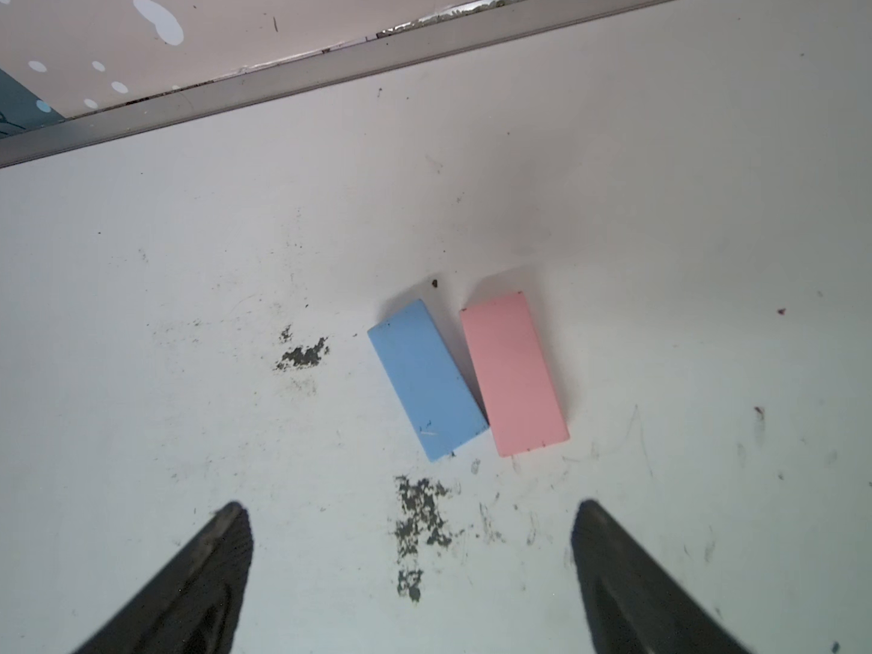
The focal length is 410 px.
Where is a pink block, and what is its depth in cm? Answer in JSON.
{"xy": [517, 388], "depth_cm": 17.0}
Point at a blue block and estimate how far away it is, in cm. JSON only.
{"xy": [444, 415], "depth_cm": 17.3}
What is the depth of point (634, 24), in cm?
20.3
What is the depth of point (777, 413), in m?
0.163
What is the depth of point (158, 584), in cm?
7.0
